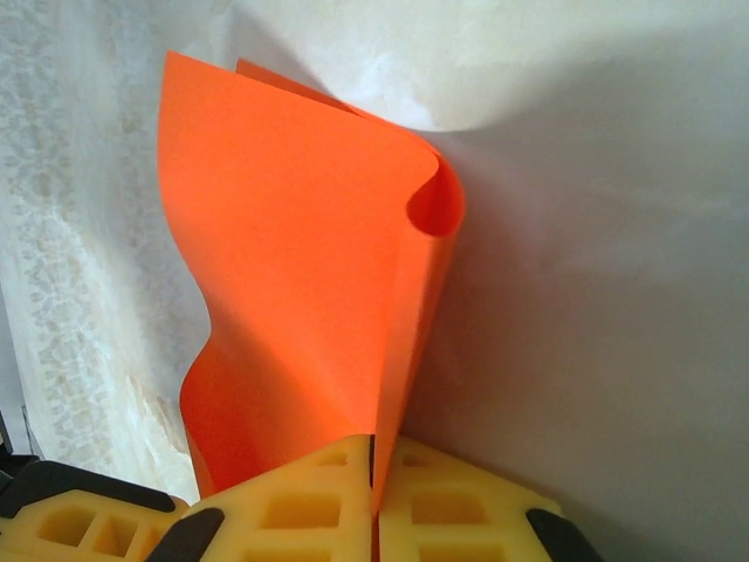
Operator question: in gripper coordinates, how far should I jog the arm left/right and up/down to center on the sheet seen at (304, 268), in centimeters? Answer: Left: 1.5 centimeters, then up: 3.4 centimeters.
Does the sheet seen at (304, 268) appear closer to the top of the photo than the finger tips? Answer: Yes.
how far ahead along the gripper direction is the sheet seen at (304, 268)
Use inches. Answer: 0.8 inches.
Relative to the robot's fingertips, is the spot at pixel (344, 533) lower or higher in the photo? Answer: Lower.
